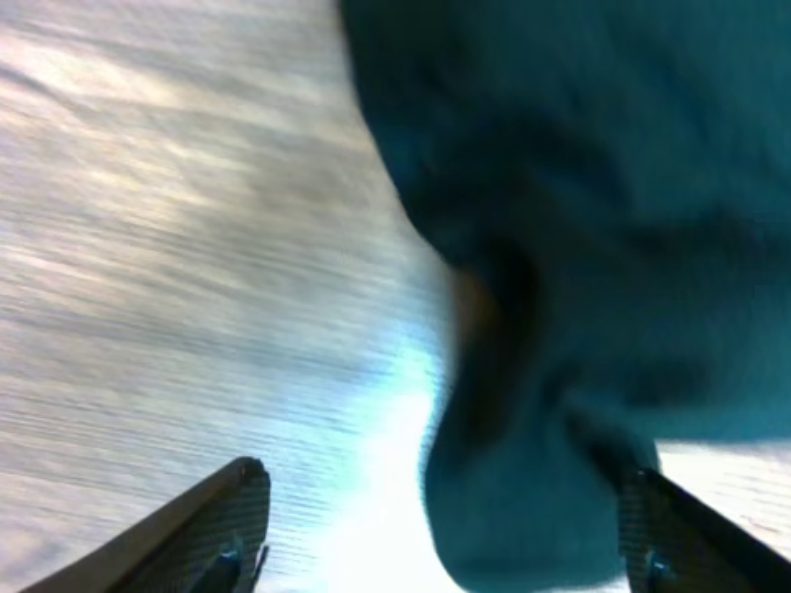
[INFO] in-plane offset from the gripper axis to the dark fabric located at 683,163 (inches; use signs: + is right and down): (2.5, -1.7)
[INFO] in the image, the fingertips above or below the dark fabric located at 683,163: below
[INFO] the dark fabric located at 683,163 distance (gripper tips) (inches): 4.1
